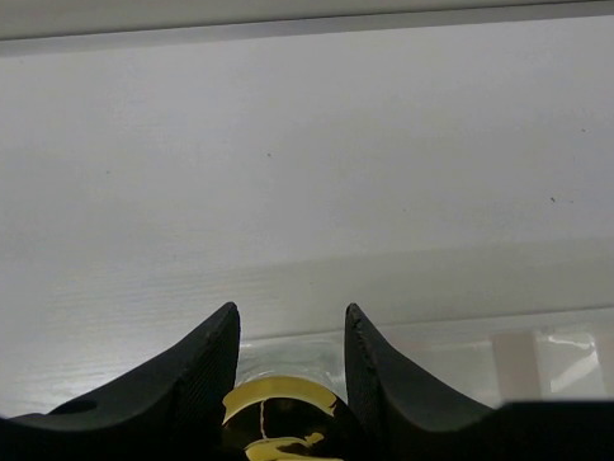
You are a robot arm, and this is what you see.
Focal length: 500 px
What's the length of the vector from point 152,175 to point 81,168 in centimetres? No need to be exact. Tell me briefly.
6 cm
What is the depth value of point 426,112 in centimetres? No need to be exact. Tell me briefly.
Approximately 40 cm.
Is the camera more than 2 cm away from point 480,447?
yep
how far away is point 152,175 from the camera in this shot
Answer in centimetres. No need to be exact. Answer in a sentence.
The depth is 38 cm.
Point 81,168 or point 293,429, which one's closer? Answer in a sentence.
Point 293,429 is closer.
